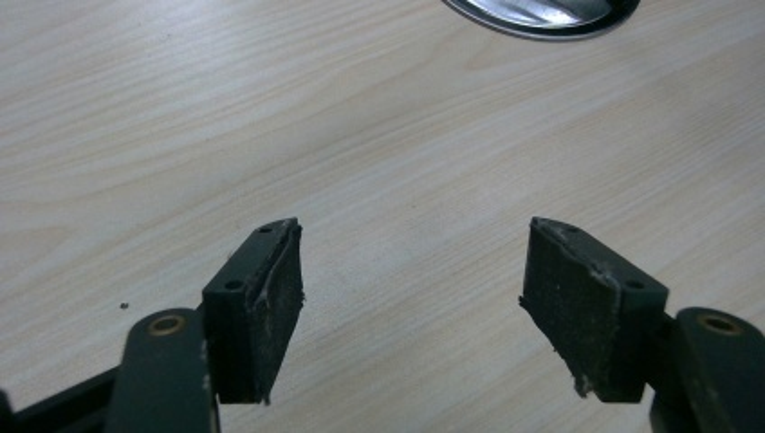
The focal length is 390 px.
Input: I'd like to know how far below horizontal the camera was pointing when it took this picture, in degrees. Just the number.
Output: 66
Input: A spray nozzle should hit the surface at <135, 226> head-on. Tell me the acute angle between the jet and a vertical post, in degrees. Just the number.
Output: 0
